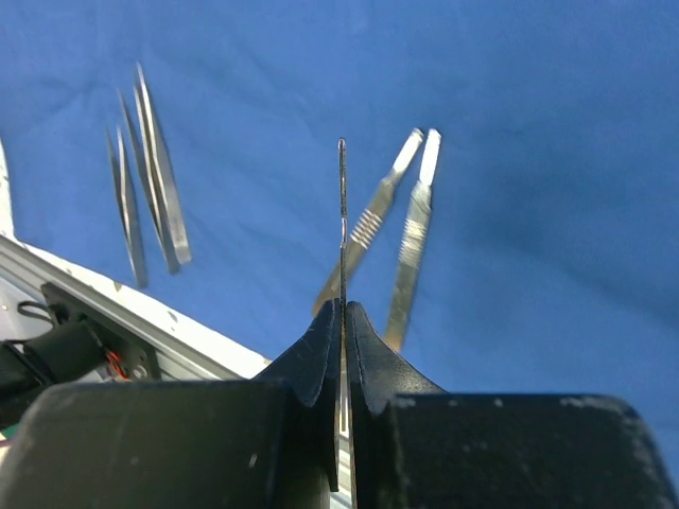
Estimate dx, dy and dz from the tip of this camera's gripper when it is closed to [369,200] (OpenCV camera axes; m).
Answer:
(0.012, -0.047, 0.052)

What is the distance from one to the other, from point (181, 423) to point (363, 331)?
0.265ft

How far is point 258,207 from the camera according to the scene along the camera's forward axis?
24.4 cm

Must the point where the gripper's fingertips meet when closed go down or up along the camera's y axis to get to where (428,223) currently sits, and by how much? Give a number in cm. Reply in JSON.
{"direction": "up", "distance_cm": 3.5}

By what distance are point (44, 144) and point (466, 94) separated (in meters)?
0.353

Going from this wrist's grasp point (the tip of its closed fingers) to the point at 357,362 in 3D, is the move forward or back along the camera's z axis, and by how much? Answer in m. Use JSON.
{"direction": "back", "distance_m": 0.060}

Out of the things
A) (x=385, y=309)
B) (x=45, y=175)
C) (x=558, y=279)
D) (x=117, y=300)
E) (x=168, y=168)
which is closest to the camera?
(x=558, y=279)

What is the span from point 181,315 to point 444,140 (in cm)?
28.2

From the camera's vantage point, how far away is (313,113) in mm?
196

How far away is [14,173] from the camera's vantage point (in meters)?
0.380

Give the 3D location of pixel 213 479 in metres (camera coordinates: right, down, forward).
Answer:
(-0.010, 0.016, 0.029)

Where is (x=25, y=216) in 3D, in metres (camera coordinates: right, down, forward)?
(-0.305, -0.042, 0.391)

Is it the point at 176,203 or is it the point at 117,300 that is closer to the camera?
the point at 176,203

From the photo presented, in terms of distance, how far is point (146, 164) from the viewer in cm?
28.2

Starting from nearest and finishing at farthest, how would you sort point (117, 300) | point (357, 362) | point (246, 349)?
1. point (357, 362)
2. point (246, 349)
3. point (117, 300)

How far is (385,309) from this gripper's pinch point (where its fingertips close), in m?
0.080

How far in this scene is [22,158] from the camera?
36.9 centimetres

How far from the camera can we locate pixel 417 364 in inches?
9.00

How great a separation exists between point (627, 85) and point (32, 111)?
40.2cm

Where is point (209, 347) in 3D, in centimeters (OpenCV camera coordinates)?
(-11.9, 7.4, 35.9)

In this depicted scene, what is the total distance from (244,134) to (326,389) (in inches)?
7.29

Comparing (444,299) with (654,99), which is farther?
(444,299)

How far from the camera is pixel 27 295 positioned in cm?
55.6

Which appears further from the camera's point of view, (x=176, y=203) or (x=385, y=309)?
(x=176, y=203)

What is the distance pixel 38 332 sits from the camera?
60.5 centimetres

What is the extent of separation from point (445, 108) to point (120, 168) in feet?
0.807

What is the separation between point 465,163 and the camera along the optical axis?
169 mm
